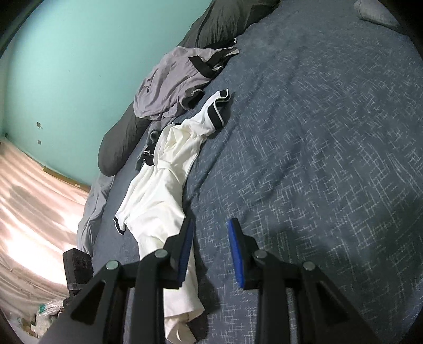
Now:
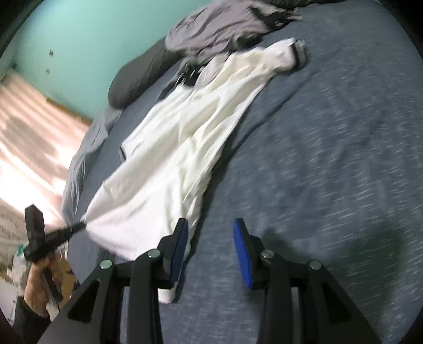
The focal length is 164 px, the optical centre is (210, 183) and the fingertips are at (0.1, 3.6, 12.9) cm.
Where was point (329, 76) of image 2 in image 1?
[246, 126]
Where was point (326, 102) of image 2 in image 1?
[239, 162]
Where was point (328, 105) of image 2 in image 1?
[240, 164]
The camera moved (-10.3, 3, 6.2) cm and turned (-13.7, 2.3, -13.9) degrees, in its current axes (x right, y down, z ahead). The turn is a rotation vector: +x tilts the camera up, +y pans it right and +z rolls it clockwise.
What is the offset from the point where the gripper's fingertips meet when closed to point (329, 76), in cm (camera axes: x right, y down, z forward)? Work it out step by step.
Match in image 1: (246, 126)
Lens distortion: too large to triangulate
Depth by eye ≈ 14.9 cm
Right of the camera ≈ 17.2 cm
Down from the camera ≈ -15.4 cm
From the fingertips = (right, down, depth) − fingertips = (17.2, -15.4, 14.9) − (0.1, 3.6, 12.9) = (17.1, -19.0, 2.0) cm
Between the fingers? no
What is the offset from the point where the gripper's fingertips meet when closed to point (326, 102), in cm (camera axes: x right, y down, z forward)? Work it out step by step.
Match in image 1: (239, 162)
Lens distortion: too large to triangulate
Depth by eye ≈ 14.3 cm
Right of the camera ≈ 14.3 cm
Down from the camera ≈ -9.8 cm
From the fingertips = (right, down, depth) − fingertips = (14.3, -9.8, 14.3) − (0.1, 3.6, 12.9) = (14.2, -13.4, 1.4) cm
Between the fingers? no
